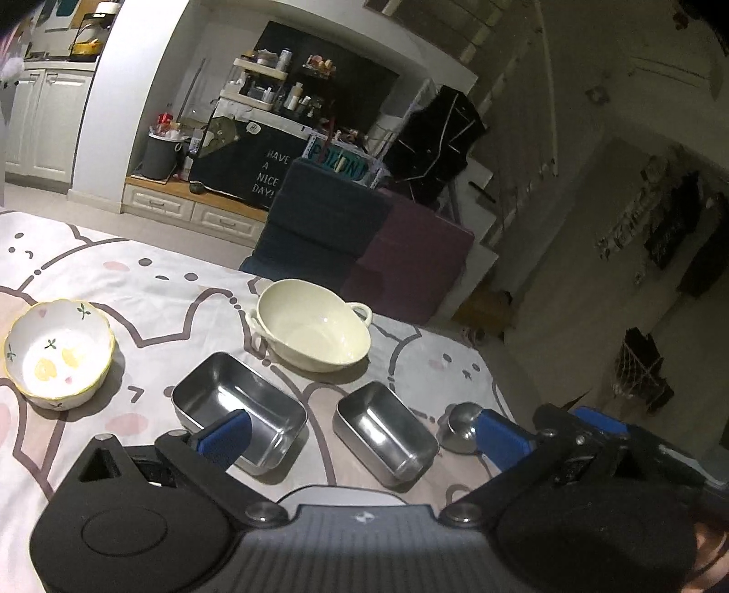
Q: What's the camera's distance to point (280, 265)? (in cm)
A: 124.2 cm
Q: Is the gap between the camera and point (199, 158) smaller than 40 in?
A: no
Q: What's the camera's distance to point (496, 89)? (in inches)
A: 62.0 in
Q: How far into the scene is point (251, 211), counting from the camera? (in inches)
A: 76.3 in
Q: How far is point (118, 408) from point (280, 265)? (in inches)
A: 39.5 in
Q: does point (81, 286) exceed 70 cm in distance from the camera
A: no
